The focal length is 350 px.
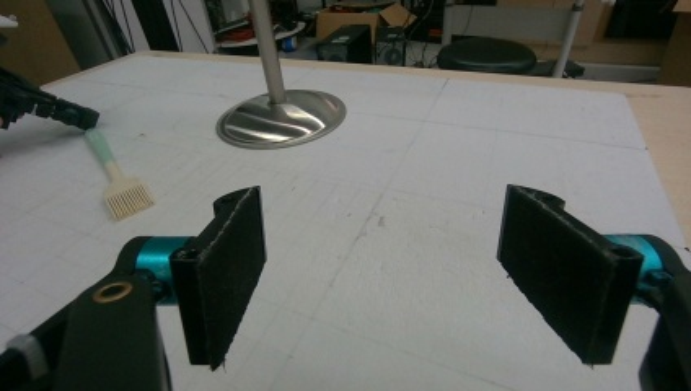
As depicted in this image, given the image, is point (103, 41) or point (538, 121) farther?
point (103, 41)

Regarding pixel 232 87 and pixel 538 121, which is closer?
pixel 538 121

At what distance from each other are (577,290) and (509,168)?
0.24 metres

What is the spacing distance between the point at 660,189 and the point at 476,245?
0.500 feet

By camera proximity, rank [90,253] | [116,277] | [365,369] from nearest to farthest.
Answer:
[116,277] → [365,369] → [90,253]

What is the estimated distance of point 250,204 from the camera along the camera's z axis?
0.09 meters

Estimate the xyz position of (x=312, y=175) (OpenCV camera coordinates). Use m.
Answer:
(-0.028, -0.018, 0.308)

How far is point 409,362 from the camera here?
174 mm

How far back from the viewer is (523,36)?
1722mm

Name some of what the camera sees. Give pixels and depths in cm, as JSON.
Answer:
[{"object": "brush", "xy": [114, 184], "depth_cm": 32.1}]

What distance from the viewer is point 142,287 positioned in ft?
0.20

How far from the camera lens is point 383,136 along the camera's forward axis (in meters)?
0.35

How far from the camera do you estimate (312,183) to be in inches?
11.78

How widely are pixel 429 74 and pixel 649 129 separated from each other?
25.1 cm

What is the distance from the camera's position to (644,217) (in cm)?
23.6

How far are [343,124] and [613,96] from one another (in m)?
0.29

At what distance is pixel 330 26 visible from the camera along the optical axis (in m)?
2.65

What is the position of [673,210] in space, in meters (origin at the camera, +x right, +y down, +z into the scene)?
(0.224, 0.010, 0.239)
